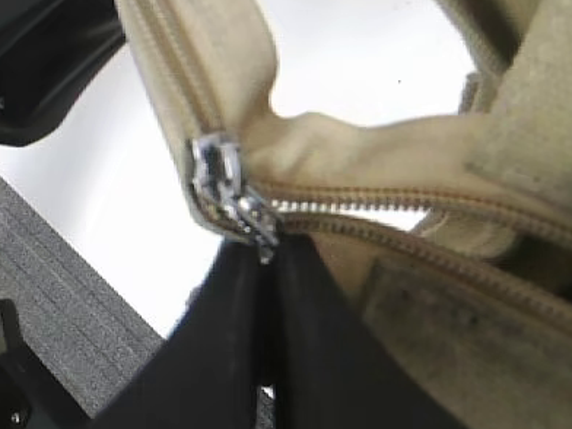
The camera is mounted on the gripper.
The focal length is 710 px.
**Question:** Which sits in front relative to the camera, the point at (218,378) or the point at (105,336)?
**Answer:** point at (218,378)

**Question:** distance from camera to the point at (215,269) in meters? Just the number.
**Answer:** 0.106

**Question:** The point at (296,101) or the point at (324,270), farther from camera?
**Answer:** point at (296,101)

